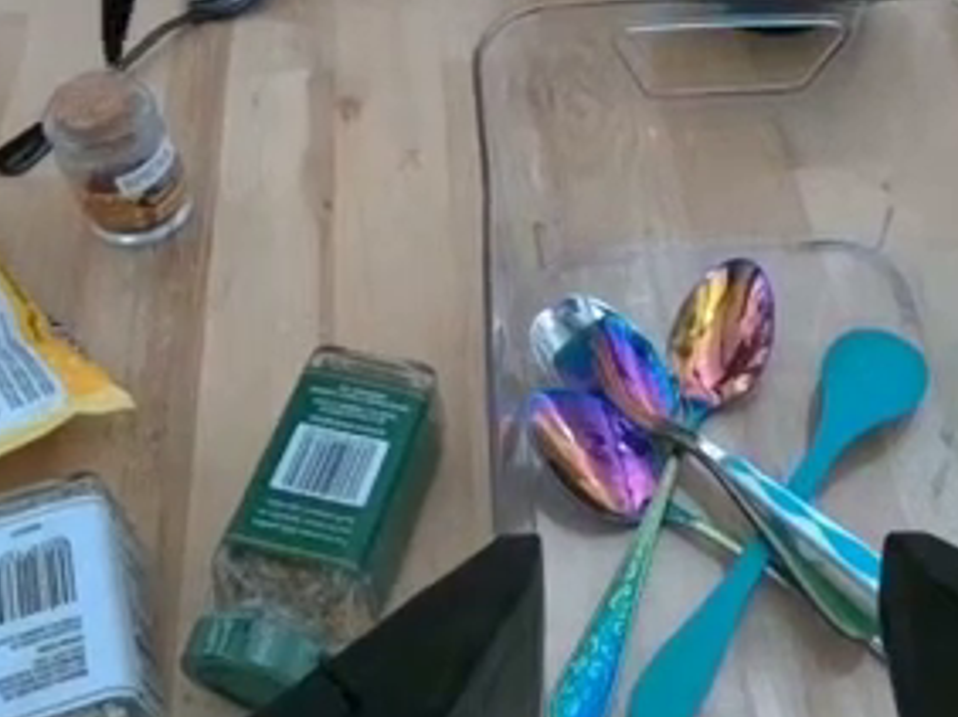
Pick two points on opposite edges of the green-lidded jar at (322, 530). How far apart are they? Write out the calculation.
Real size ≈ 4.8 cm
Endpoints: (242, 501), (398, 558)
Apparent size = sqrt((398 - 242)^2 + (558 - 501)^2) = 166 px
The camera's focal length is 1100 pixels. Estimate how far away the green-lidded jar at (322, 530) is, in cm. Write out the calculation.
Depth = focal length * real size / apparent size = 1100 * 4.8 / 166 = 31.8 cm
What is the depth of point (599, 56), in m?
0.494
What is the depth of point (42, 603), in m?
0.294
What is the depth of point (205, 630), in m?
0.295
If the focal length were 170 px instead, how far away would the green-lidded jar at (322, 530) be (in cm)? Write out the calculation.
Depth = focal length * real size / apparent size = 170 * 4.8 / 166 = 4.9 cm
